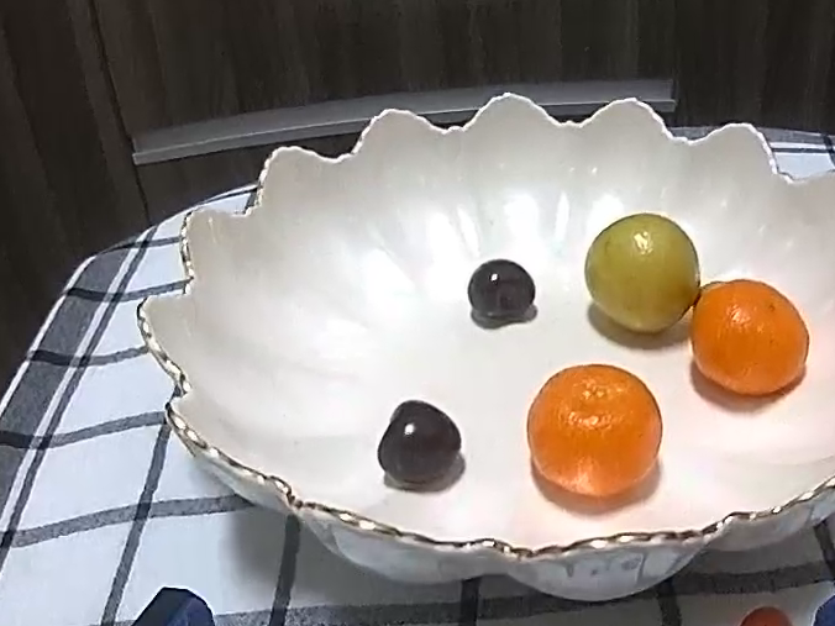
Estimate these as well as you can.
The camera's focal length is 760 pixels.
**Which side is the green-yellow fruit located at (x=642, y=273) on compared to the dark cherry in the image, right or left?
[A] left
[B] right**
B

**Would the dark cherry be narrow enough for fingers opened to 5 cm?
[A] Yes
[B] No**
A

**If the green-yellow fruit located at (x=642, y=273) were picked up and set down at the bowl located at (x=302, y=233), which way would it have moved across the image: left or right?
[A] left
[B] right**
A

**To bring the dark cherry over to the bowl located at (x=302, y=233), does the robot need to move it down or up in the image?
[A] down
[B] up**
B

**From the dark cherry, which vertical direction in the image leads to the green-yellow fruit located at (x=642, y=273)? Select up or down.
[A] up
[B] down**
A

